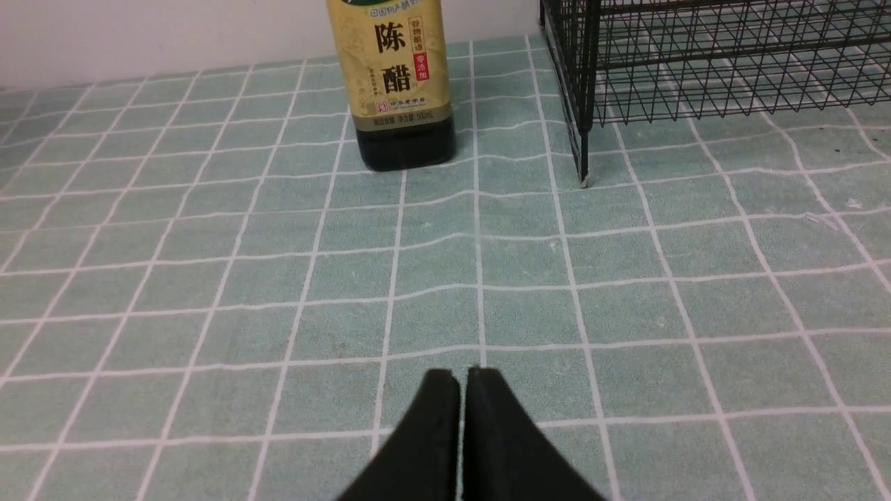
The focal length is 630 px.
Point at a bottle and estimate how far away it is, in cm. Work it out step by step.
Pixel: (388, 30)
Opposite edges: (345, 87), (448, 75)
Size in the image = sqrt((448 - 345)^2 + (87 - 75)^2) = 104 px
Actual size: about 5.9 cm
Distance = focal length * actual size / size in the image = 630 * 5.9 / 104 = 35.7 cm
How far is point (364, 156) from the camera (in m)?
0.40
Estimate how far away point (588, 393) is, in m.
0.26
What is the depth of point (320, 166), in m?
0.42
